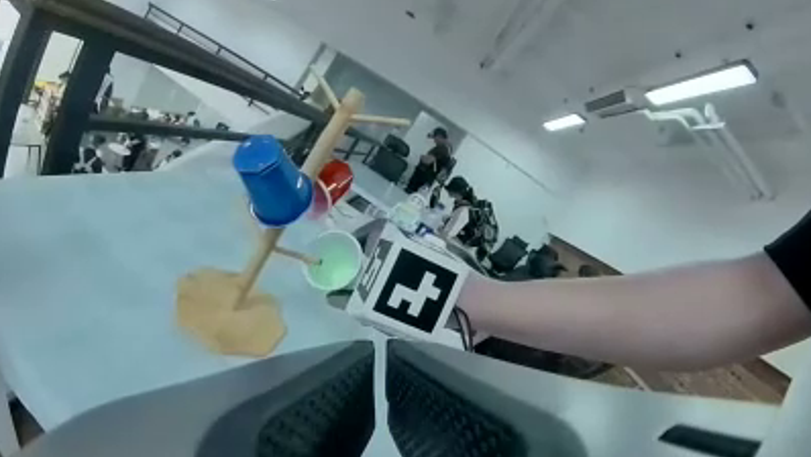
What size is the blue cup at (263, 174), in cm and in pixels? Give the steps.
Real size ≈ 9.2 cm
Opposite edges: (240, 145), (297, 218)
Size in the image = √((297 − 240)² + (218 − 145)²) = 93 px
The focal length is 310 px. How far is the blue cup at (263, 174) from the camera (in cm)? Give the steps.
Depth = focal length × real size / size in the image = 310 × 9.2 / 93 = 30.7 cm
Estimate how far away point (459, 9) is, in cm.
446.0
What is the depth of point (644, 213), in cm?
364.7
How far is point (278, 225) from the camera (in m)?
0.317
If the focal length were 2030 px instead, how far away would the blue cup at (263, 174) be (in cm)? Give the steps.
Depth = focal length × real size / size in the image = 2030 × 9.2 / 93 = 200.8 cm
